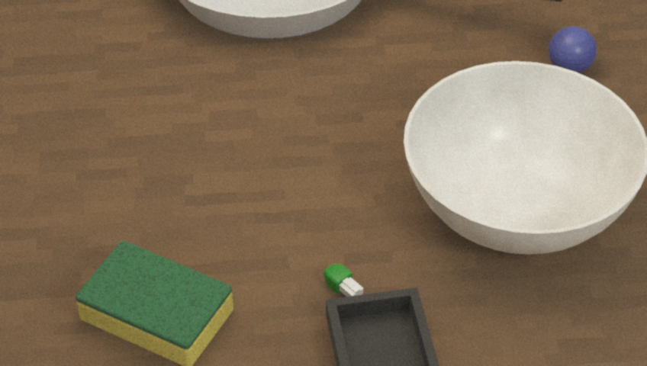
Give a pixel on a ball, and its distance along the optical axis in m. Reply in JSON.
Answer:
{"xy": [572, 49], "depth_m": 1.269}

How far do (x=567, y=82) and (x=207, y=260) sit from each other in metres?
0.333

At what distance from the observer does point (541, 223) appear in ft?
3.835

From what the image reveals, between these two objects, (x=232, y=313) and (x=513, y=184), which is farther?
(x=513, y=184)

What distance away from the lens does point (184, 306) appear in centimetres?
108.0

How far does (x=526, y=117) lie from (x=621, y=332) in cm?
21.7

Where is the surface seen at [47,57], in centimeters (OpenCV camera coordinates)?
(-25.4, -11.5, 131.9)

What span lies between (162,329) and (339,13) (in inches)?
15.68

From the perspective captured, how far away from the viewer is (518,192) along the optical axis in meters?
1.193

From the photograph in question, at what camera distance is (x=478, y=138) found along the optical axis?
1215 millimetres

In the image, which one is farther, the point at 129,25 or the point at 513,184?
the point at 129,25

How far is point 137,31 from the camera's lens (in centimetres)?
134.3

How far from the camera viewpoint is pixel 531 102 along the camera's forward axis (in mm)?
1214

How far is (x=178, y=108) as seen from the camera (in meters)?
1.271

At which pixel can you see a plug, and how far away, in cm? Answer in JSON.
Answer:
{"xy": [342, 280], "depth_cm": 111.7}

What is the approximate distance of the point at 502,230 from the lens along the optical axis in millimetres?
1072

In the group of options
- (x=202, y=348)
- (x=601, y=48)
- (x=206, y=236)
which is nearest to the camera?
(x=202, y=348)

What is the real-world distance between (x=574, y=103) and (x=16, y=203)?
473 millimetres

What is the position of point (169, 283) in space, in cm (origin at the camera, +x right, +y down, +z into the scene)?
(-11.7, 7.7, 109.5)
